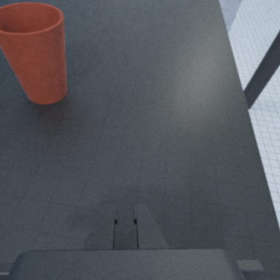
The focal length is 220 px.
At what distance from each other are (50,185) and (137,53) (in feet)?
0.844

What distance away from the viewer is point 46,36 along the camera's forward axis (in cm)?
20.2

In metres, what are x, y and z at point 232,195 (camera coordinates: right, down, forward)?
(0.091, 0.054, 0.219)

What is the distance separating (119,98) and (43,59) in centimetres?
10.4

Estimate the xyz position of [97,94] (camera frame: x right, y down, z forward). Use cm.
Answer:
(-5.6, -6.1, 29.0)

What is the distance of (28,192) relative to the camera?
197mm

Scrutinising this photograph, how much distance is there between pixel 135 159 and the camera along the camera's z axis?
23.3 cm

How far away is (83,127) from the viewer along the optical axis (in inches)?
9.94

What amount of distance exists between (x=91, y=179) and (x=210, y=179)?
0.120 meters

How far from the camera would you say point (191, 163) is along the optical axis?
0.237m

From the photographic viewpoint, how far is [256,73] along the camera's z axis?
5.105 feet

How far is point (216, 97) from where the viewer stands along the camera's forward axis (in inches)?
12.22

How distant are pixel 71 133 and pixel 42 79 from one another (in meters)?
0.068

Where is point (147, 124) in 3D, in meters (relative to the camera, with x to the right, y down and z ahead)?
(0.009, -0.019, 0.266)

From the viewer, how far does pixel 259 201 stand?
0.713 ft

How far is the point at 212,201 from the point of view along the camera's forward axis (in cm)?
21.2
